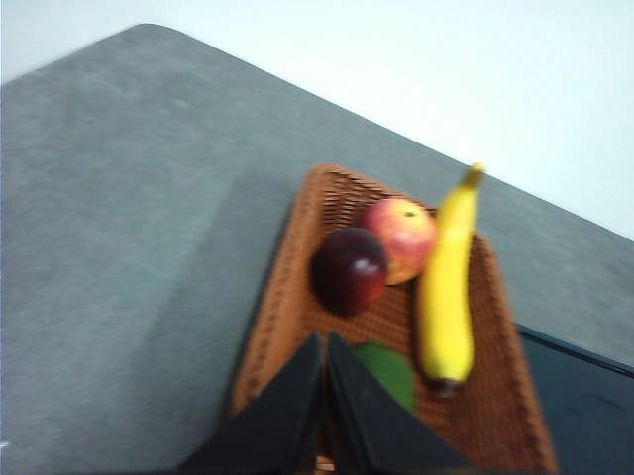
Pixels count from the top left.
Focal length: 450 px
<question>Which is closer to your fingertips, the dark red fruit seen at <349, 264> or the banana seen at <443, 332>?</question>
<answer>the dark red fruit</answer>
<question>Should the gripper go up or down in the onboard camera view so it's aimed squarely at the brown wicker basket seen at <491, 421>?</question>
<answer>down</answer>
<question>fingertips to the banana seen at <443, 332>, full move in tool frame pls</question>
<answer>right by 0.091 m, down by 0.119 m and forward by 0.196 m</answer>
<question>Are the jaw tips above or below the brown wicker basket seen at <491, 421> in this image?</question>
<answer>above</answer>
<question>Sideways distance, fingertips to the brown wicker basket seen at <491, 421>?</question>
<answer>right by 0.114 m</answer>
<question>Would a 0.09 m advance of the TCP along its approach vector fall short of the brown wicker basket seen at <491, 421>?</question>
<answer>yes</answer>
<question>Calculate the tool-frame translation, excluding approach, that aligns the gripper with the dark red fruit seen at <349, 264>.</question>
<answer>right by 0.017 m and down by 0.065 m</answer>
